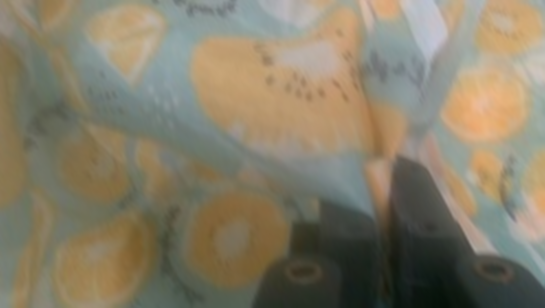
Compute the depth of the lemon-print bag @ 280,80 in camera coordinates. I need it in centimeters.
9.6
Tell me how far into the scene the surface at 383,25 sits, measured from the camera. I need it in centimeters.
10.1
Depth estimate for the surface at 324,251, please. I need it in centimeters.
8.1
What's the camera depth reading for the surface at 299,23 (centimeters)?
11.5
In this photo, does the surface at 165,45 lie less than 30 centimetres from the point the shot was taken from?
Yes.
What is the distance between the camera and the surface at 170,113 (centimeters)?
10.2
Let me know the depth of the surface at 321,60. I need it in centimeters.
9.6
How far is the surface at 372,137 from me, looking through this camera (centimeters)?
9.9
